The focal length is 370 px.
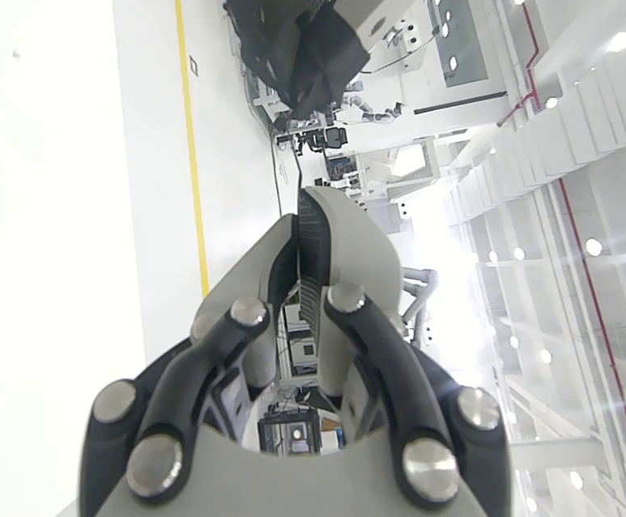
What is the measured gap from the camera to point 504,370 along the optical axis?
6789 millimetres

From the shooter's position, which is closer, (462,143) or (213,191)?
(213,191)

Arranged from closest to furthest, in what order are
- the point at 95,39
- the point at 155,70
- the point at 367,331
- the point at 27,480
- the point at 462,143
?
1. the point at 367,331
2. the point at 27,480
3. the point at 95,39
4. the point at 155,70
5. the point at 462,143

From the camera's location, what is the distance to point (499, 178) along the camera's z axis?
18.373 ft

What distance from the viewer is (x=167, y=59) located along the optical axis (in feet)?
6.936

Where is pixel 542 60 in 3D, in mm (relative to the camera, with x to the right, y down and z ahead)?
(2976, -2601, 4513)

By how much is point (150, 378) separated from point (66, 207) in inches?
16.94

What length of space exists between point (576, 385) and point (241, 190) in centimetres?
568.1

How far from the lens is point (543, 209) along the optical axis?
5.254 metres

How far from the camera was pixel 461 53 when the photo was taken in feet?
18.240

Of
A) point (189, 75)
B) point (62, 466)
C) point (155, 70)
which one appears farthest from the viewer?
point (189, 75)

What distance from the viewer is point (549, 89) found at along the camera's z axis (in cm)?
474.5

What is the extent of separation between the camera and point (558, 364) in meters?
5.944

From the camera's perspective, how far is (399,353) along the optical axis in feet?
0.265

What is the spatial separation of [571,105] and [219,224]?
420.7cm

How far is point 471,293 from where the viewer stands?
673.0cm

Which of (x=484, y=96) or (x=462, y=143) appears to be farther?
(x=462, y=143)

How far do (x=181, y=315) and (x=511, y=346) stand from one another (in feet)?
21.088

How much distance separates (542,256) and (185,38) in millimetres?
5685

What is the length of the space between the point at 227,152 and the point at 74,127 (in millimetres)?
2766

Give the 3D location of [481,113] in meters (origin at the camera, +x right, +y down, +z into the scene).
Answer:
(2.719, -2.398, 5.694)

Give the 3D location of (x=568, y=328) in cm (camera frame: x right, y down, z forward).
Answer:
(353.5, 90.7, 540.0)

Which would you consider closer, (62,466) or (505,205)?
(62,466)
